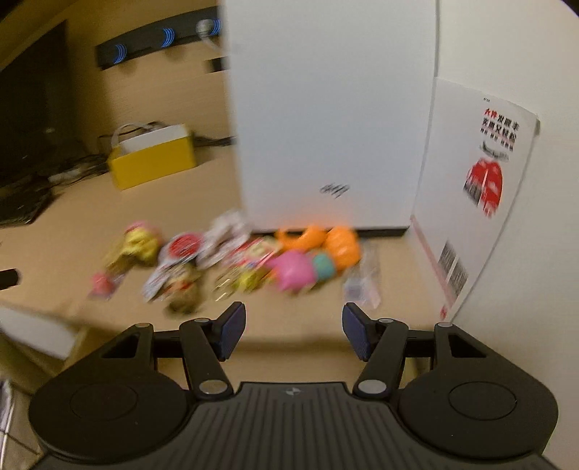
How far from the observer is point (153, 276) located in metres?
0.28

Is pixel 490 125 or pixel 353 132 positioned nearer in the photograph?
pixel 490 125

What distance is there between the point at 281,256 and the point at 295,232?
58mm

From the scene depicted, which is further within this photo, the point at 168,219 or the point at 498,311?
the point at 168,219

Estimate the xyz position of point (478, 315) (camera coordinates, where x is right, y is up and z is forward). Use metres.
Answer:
(0.145, -0.057, 0.165)

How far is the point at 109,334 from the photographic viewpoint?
0.24 metres

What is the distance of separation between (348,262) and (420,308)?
9.1 cm

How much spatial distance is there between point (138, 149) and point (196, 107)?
0.632ft

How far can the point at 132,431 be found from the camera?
36 mm

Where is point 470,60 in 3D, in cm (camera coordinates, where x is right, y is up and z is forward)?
(14.0, 14.1, 13.7)

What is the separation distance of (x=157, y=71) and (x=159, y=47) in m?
0.07

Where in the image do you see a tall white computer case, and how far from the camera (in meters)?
(333, 119), 0.240 meters

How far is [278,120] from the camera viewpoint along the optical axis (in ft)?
0.80

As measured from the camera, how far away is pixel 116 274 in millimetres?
295

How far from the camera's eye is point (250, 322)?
249mm

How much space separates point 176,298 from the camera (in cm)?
24.6

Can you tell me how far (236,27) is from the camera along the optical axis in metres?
0.19

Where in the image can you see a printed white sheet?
[474, 195]

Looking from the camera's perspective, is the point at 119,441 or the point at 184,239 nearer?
the point at 119,441
